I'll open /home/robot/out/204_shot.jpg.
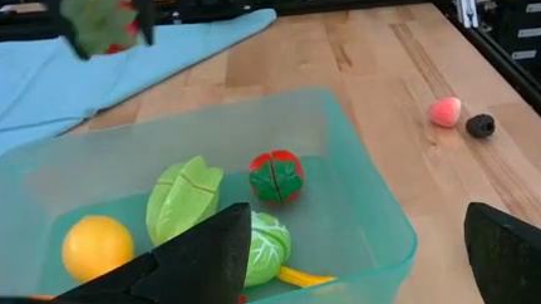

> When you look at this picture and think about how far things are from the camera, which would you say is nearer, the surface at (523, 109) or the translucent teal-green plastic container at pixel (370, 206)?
The translucent teal-green plastic container at pixel (370, 206) is the nearer one.
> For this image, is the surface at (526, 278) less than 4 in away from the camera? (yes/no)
yes
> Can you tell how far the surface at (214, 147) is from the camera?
It's roughly 14 in from the lens.
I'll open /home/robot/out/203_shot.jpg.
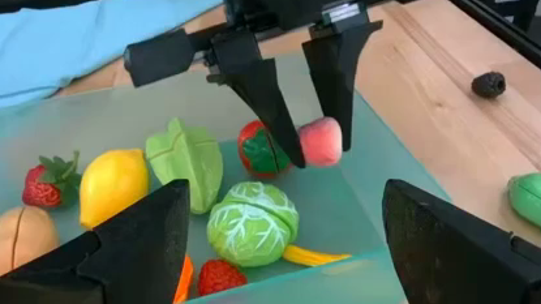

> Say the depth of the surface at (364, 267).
8 in or so.
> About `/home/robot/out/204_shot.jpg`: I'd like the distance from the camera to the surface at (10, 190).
13 in from the camera.
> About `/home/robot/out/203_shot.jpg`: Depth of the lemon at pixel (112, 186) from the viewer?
The lemon at pixel (112, 186) sits about 11 in away.
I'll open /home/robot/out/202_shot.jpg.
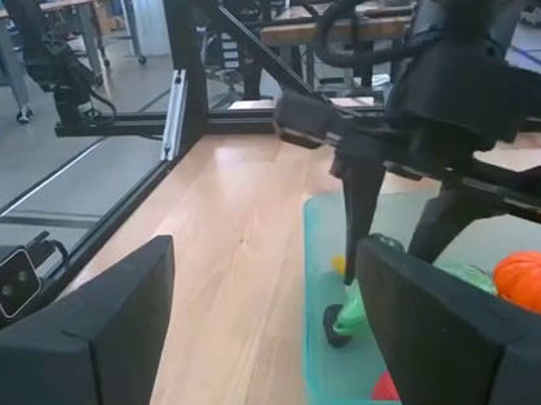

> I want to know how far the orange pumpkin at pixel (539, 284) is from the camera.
That's 11 in.
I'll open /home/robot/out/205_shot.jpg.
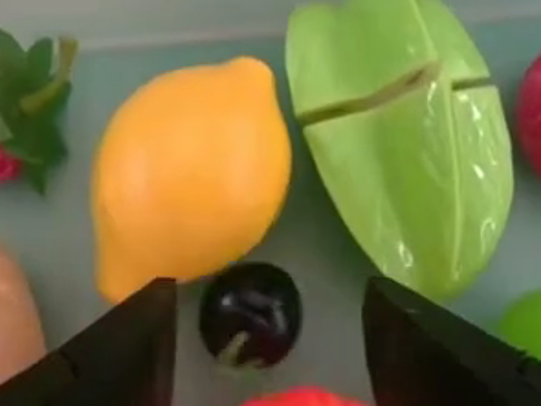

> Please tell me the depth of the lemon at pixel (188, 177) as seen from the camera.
5 in or so.
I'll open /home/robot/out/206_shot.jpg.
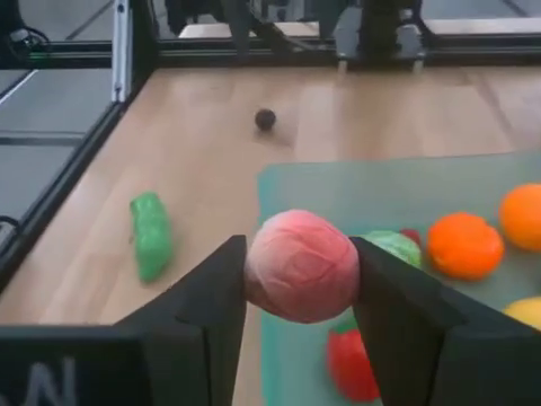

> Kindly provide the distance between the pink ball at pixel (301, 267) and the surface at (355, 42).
Close to 21 in.
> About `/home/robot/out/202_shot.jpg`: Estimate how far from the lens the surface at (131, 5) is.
Approximately 188 in.
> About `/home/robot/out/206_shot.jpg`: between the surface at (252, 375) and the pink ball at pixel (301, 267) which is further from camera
I'd go with the surface at (252, 375).
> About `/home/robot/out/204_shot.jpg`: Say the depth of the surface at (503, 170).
About 13 in.
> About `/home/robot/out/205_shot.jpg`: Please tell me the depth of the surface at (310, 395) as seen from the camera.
Its depth is about 5 in.
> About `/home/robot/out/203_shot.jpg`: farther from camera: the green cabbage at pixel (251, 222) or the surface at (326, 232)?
The surface at (326, 232), by depth.
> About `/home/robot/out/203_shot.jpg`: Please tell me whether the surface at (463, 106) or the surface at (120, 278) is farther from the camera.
The surface at (463, 106), by depth.
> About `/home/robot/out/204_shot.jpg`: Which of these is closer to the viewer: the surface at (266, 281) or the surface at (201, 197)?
Closer: the surface at (266, 281)
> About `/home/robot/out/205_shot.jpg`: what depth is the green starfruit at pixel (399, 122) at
That's 5 in.
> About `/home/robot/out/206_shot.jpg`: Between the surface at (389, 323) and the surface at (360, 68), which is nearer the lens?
The surface at (389, 323), I think.
